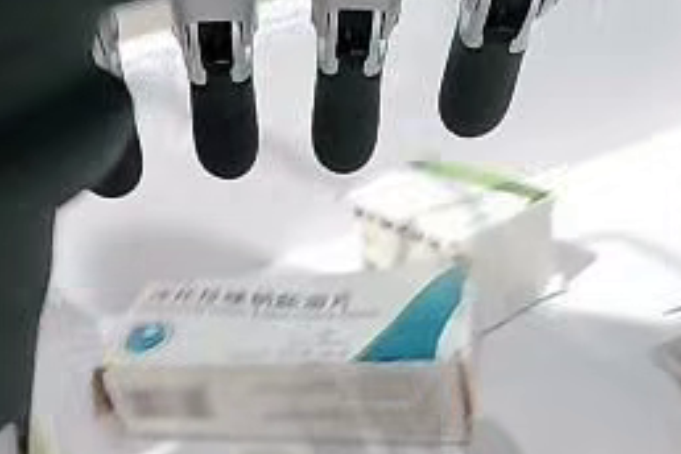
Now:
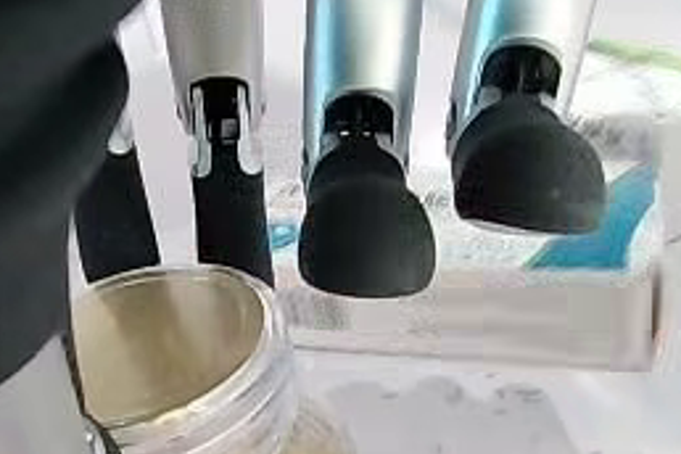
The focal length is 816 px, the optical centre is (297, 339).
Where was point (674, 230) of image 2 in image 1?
[484, 324]
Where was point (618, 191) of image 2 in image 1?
[432, 293]
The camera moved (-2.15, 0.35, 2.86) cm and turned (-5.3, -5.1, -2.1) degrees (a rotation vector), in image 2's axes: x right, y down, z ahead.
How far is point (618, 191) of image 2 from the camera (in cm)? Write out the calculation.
Match in image 1: (432, 293)
Lens distortion: small
Corrected for the turn = (432, 293) rotated by (5.3, 5.1, 2.1) degrees = (513, 222)
Parallax in x = 513 − 618 = -105 px
Pixels from centre = 513 − 297 = 216 px
Depth = (focal length × move right − pixels from centre × move ahead) ÷ parallax = (816 × (-2.15) − 216 × 2.86) ÷ (-105) = (-1754.4 − 617.76) ÷ (-105) = -2372.16 ÷ (-105) = 22.6 cm
